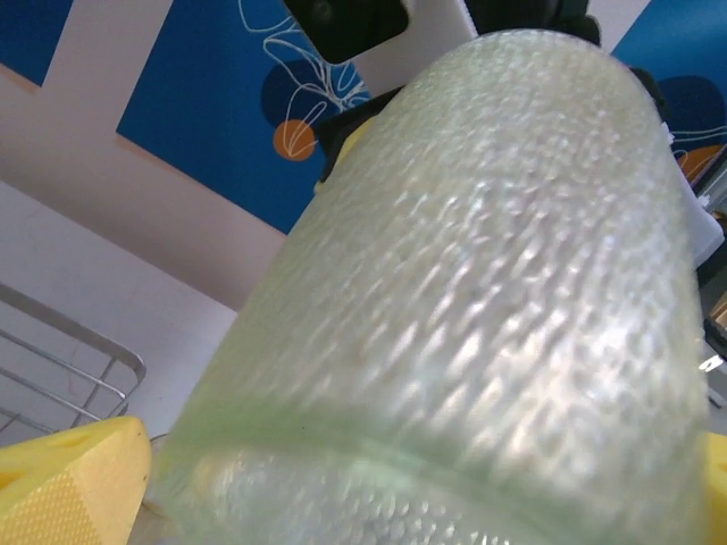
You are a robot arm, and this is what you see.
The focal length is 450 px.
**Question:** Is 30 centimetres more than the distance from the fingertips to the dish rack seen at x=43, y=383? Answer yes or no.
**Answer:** no

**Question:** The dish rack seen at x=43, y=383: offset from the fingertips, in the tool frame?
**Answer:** 29.6 centimetres left; 19.4 centimetres down; 24.8 centimetres forward

